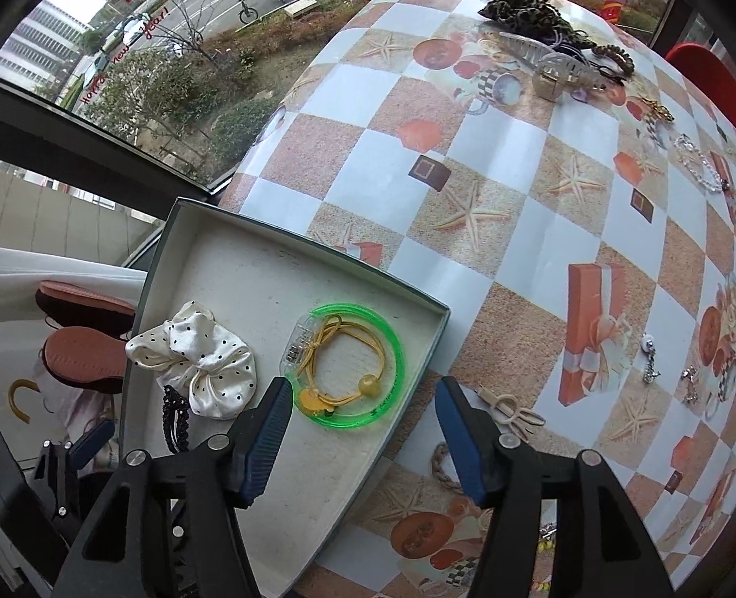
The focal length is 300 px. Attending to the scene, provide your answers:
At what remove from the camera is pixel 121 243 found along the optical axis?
4.210ft

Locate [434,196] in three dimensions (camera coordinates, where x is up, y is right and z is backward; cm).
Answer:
(6.8, 4.4, -18.8)

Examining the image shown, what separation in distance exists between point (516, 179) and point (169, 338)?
270 mm

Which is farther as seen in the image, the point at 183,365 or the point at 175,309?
the point at 175,309

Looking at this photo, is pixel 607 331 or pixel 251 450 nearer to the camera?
pixel 251 450

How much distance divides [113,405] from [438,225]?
628 mm

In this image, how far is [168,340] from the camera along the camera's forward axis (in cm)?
18.3

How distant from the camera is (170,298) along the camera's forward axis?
8.59 inches

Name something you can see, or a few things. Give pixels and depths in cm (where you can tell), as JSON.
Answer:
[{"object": "yellow hair tie", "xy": [344, 361]}, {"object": "table", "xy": [492, 230], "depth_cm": 17.9}]

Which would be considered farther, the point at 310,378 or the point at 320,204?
the point at 320,204

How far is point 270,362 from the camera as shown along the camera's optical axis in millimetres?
196

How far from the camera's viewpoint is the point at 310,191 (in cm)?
20.4

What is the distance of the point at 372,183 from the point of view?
0.196 metres

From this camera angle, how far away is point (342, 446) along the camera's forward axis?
7.14 inches

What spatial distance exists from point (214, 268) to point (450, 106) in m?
0.224

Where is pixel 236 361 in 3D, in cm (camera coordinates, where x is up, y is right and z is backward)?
(-4.2, -8.8, -18.4)

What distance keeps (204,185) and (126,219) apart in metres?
1.263

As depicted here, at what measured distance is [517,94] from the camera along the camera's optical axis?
18.1 cm
